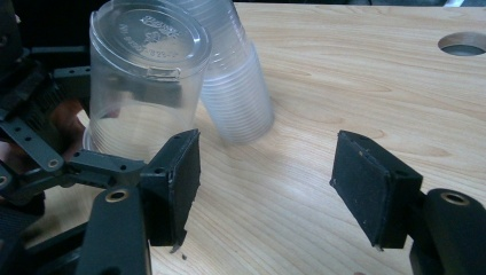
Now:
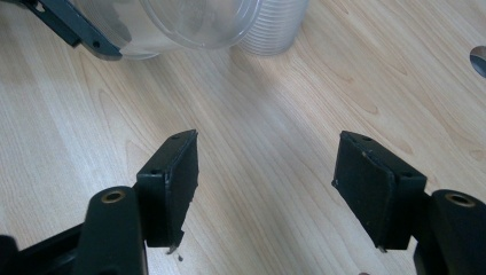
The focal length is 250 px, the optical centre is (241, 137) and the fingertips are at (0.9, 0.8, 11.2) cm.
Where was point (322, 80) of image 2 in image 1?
[316, 134]
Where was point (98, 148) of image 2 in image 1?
out of view
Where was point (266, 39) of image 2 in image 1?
[249, 124]
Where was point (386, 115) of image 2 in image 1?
[395, 132]
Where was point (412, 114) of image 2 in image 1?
[420, 118]
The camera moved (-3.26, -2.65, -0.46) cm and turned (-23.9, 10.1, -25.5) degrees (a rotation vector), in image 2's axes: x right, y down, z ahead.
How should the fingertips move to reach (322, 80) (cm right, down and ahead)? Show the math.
In image 1: (316, 134)
Lens distortion: small
Without the rotation = (316, 134) rotated by (23.9, -10.1, 25.5) degrees = (292, 54)
Disparity in x = 292 − 322 = -30 px
Pixels from centre = 292 − 241 = 51 px
Depth = (focal length × move right − pixels from centre × move ahead) / disparity = (250 × (-3.26) − 51 × (-0.46)) / (-30) = (-815 − (-23.46)) / (-30) = -791.54 / (-30) = 26.4 cm
Right of the camera = (x − centre x) × depth / focal length = (322 − 241) × 26.4 / 250 = 8.6 cm
Down from the camera = (y − centre y) × depth / focal length = (80 − 137) × 26.4 / 250 = -6.0 cm
Offset = (right, down, depth) − fingertips = (8.6, -6.0, 26.4) − (0.9, 0.8, 11.2) = (7.7, -6.8, 15.2) cm
If I closed now, would that point be between the fingertips? no
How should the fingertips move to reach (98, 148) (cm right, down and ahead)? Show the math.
In image 1: out of view, so can't triangulate
Depth ≈ 21.5 cm
Right of the camera ≈ -12.5 cm
Down from the camera ≈ 0.9 cm
Offset = (right, down, depth) − fingertips = (-12.5, 0.9, 21.5) − (0.9, 0.8, 11.2) = (-13.4, 0.1, 10.3) cm
If I closed now, would that point be between the fingertips? no
